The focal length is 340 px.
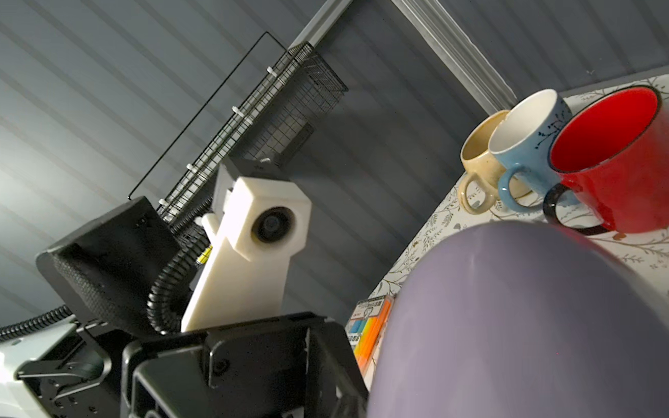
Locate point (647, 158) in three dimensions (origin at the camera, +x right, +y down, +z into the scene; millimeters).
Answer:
(231, -35, 226)

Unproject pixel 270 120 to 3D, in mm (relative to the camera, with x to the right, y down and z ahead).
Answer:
(-112, -150, 647)

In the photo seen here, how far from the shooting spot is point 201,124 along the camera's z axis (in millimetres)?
649

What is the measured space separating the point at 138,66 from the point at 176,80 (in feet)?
0.20

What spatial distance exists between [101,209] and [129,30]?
28.9cm

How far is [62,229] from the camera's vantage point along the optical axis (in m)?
0.65

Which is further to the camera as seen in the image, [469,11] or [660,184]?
[469,11]

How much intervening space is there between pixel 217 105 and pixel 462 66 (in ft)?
1.57

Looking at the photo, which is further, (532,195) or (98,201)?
(98,201)

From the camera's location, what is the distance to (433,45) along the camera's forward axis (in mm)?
680

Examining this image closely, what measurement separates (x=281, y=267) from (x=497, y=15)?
1.891 feet

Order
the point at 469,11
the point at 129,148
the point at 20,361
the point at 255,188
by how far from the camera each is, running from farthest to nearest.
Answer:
the point at 129,148
the point at 469,11
the point at 20,361
the point at 255,188

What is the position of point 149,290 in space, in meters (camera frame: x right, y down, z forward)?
(-0.108, 0.046, 0.218)

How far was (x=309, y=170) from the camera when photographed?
67.9 cm

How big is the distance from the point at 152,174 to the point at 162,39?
0.22m

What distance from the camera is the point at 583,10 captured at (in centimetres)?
42.4

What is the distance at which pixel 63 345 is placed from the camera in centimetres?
27.8

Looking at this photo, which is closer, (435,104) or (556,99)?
(556,99)

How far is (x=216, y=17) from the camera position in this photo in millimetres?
633

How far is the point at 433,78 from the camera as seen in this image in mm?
690

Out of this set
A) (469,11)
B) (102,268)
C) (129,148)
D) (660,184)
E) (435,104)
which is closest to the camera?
(102,268)

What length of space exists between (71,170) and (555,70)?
32.95 inches

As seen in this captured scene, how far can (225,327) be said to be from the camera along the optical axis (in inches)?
7.16
